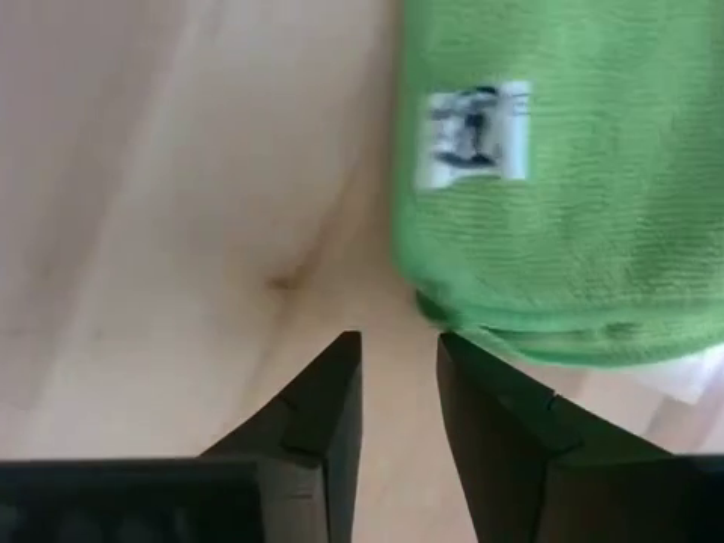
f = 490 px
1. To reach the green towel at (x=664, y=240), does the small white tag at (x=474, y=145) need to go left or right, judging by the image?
Right
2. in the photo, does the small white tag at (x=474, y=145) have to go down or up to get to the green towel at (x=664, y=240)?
Down
